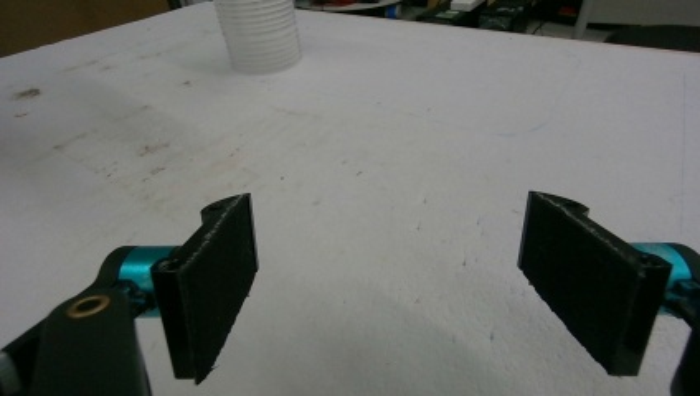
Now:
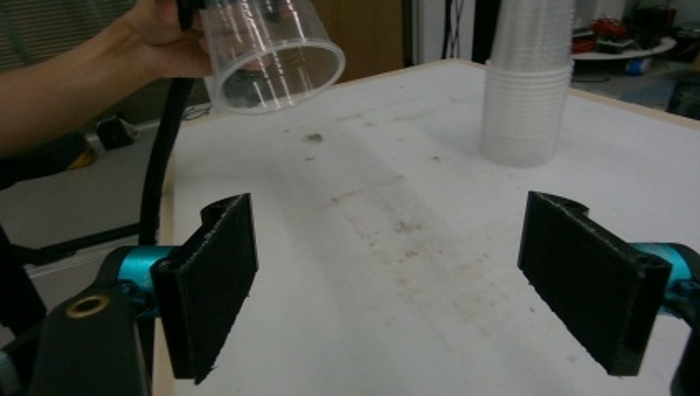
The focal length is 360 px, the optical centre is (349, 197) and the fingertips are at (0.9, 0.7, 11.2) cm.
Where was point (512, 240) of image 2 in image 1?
[263, 129]
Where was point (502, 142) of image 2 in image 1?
[249, 56]
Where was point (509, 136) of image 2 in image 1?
[253, 50]
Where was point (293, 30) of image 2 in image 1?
out of view
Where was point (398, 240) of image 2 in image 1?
[142, 162]
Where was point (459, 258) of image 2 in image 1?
[211, 158]
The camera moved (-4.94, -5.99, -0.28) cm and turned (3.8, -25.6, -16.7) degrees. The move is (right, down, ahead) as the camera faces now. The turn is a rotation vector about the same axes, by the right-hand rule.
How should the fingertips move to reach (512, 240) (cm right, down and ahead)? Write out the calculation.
Same point in image 1: (263, 129)
Lens distortion: small
Corrected for the turn = (263, 129) rotated by (-3.8, 25.6, 16.7) degrees = (444, 155)
Disparity in y = 155 − 240 = -85 px
Pixels from centre = 155 − 197 = -42 px
Depth = (focal length × move down − pixels from centre × move ahead) ÷ disparity = (360 × (-5.99) − (-42) × (-0.28)) ÷ (-85) = (-2156.4 − 11.76) ÷ (-85) = -2168.16 ÷ (-85) = 25.5 cm
Right of the camera = (x − centre x) × depth ÷ focal length = (512 − 349) × 25.5 ÷ 360 = 11.5 cm
Down from the camera = (y − centre y) × depth ÷ focal length = (240 − 197) × 25.5 ÷ 360 = 3.0 cm
Offset = (right, down, depth) − fingertips = (11.5, 3.0, 25.5) − (0.9, 0.7, 11.2) = (10.6, 2.3, 14.3) cm
Would closing now pinch that exact spot? no
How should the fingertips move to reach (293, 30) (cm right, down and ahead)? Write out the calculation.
Same point in image 1: out of view, so can't triangulate
Depth ≈ 16.6 cm
Right of the camera = (x − centre x) × depth ÷ focal length = (293 − 349) × 16.6 ÷ 360 = -2.6 cm
Down from the camera = (y − centre y) × depth ÷ focal length = (30 − 197) × 16.6 ÷ 360 = -7.7 cm
Offset = (right, down, depth) − fingertips = (-2.6, -7.7, 16.6) − (0.9, 0.7, 11.2) = (-3.5, -8.4, 5.4) cm
Would closing now pinch that exact spot? no
